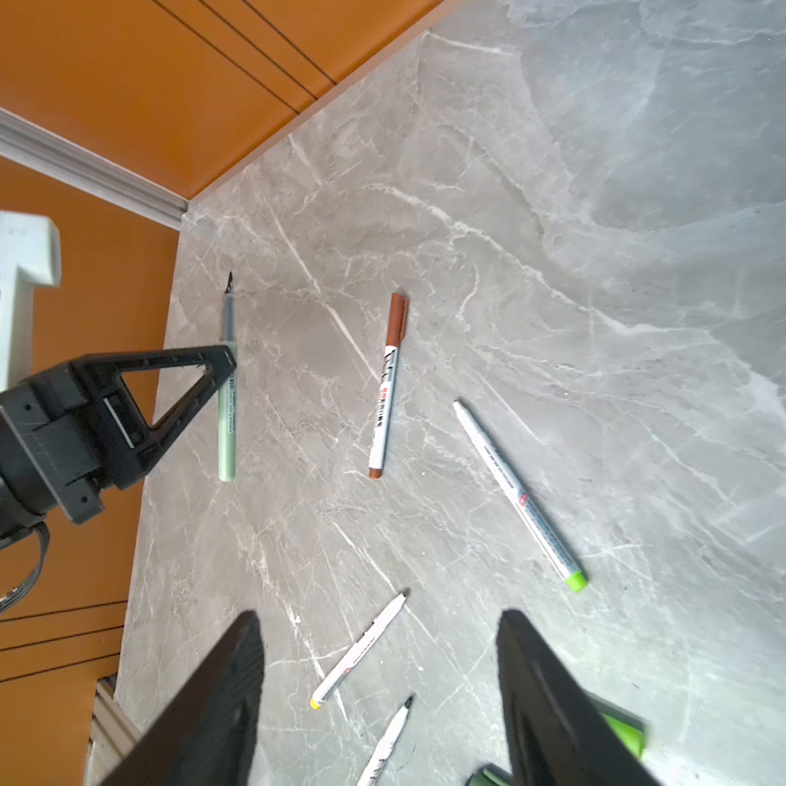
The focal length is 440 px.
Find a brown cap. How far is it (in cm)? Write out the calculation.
Location: (395, 331)
Edges: (394, 346), (400, 295)
Apparent size = sqrt((400 - 394)**2 + (346 - 295)**2) = 51 px
Physical size ~ 3.9 cm
Depth = focal length * physical size / apparent size = 440 * 3.9 / 51 = 33.6 cm
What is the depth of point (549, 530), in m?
0.251
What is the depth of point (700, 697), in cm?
20.3
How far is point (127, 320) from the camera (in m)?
0.715
